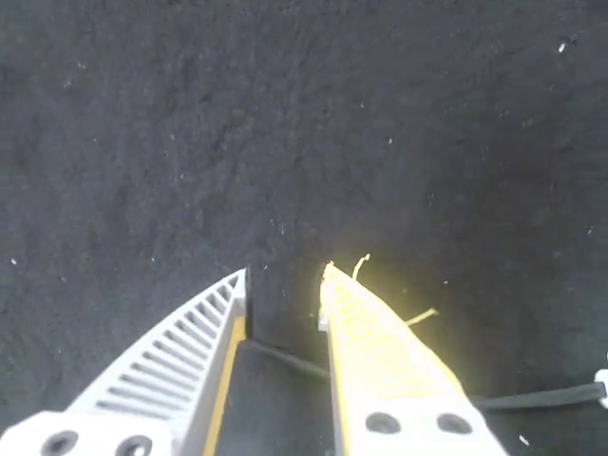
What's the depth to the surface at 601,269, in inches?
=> 6.3 inches.
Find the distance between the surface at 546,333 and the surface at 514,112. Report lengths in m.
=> 0.087 meters.
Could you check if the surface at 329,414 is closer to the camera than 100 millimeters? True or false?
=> False.
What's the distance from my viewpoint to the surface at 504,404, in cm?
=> 14.9 centimeters.
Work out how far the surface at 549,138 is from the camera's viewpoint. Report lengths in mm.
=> 173 millimeters.
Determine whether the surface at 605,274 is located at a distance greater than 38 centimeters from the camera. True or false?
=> False.
